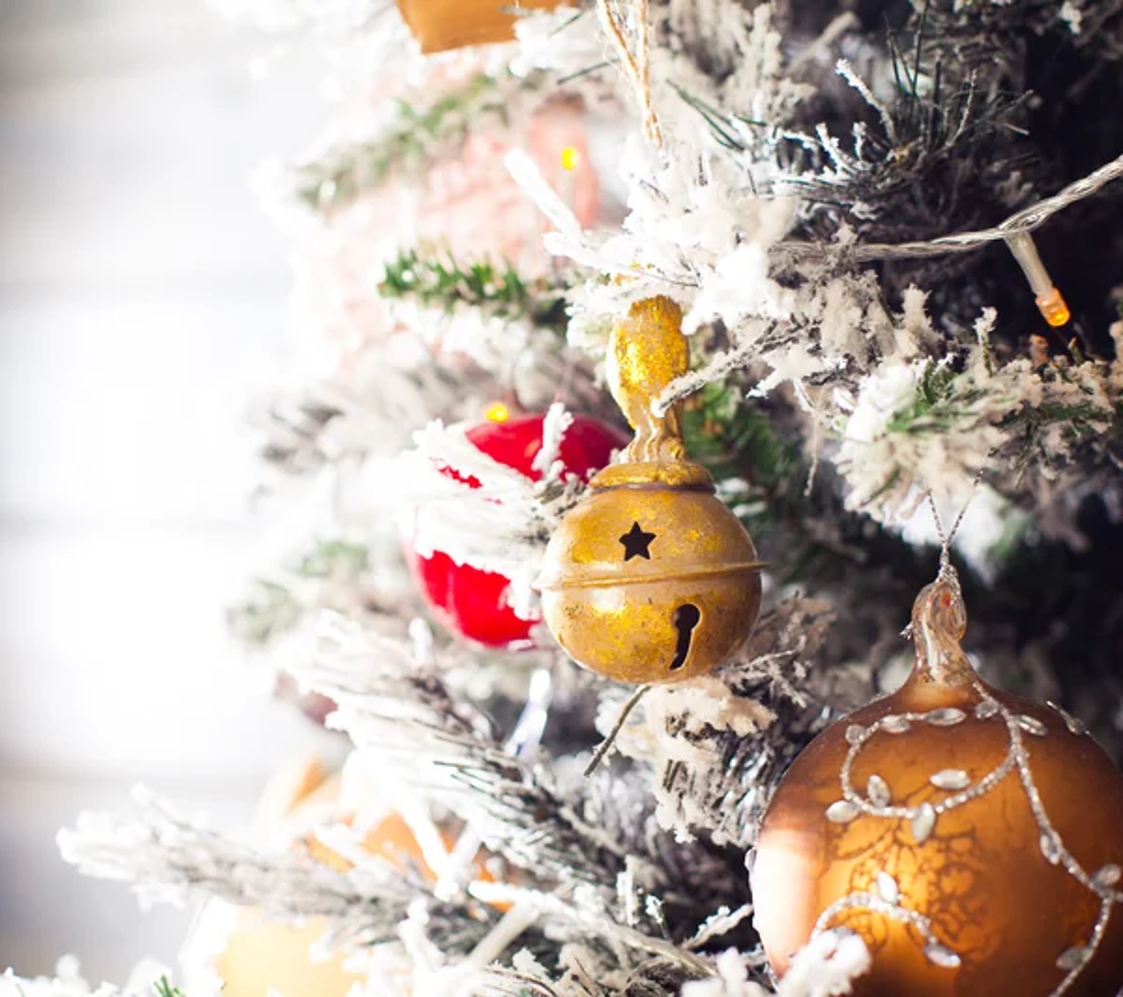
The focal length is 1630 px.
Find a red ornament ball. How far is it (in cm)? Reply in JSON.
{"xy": [487, 588], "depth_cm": 51.6}
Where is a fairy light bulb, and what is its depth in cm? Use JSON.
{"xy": [1039, 281], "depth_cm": 40.1}
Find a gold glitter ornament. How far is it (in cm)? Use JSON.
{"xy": [652, 534], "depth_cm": 39.0}
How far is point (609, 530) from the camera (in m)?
0.393
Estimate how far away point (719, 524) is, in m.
0.396
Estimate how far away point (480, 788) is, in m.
0.477
